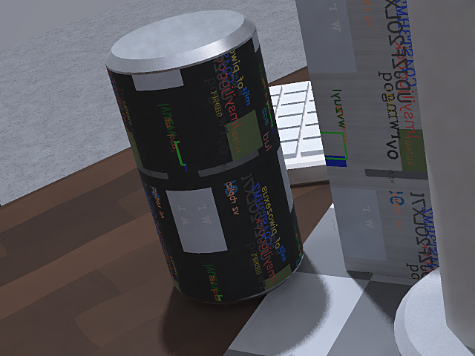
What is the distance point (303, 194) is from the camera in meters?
0.448

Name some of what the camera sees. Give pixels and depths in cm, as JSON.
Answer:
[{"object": "can", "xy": [208, 153], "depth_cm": 32.8}]

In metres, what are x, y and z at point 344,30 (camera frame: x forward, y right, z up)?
(0.308, 0.041, 0.057)

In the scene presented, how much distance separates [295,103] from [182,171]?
0.683 feet

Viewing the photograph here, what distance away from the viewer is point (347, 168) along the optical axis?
0.341m

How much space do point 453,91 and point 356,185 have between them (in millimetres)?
131

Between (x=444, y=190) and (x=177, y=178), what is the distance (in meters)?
0.132

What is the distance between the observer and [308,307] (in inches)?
13.88

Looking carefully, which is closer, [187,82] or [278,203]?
[187,82]

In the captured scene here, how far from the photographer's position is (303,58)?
3.370m

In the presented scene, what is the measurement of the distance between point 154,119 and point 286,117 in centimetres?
19.4

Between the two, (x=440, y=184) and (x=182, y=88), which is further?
(x=182, y=88)

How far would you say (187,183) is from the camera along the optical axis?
33.5cm

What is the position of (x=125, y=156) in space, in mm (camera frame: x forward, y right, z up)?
(551, -77, 15)

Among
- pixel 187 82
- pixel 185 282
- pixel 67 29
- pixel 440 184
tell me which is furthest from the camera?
pixel 67 29

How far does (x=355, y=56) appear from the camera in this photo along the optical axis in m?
0.312

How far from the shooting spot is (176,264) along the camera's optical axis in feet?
1.199

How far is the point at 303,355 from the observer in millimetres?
325
